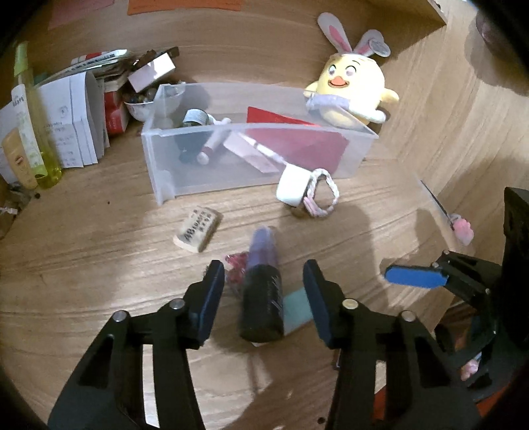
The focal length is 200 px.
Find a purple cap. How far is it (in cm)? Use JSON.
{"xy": [263, 253], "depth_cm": 13.6}
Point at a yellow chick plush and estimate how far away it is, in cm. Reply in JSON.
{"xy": [351, 76], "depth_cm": 30.1}
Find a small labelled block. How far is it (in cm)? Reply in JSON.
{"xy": [193, 235], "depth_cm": 15.6}
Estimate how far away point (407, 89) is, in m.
0.292
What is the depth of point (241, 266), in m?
0.156
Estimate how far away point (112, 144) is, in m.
0.238
